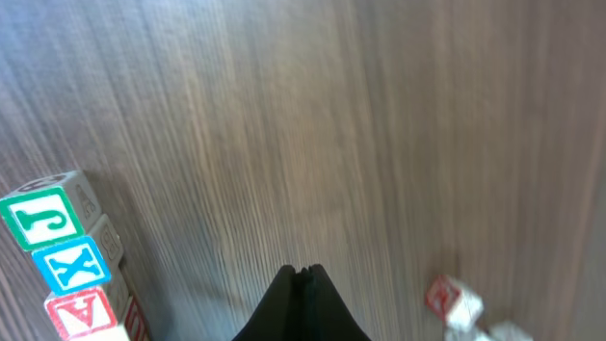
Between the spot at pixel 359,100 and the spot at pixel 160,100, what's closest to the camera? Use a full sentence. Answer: The nearer to the camera, of the spot at pixel 359,100 and the spot at pixel 160,100, is the spot at pixel 160,100.
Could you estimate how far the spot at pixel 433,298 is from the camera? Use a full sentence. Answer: The spot at pixel 433,298 lies at roughly 288 mm from the camera.
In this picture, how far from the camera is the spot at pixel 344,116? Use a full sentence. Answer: The camera is separated from the spot at pixel 344,116 by 221 mm.
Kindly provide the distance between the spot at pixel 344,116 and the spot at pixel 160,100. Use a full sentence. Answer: The actual distance between the spot at pixel 344,116 and the spot at pixel 160,100 is close to 119 mm.
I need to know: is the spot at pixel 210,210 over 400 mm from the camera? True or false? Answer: False
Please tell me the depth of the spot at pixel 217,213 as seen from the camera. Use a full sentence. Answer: The camera is separated from the spot at pixel 217,213 by 213 mm.
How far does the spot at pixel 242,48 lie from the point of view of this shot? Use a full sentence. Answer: Along the camera's viewing axis, the spot at pixel 242,48 is 190 mm out.
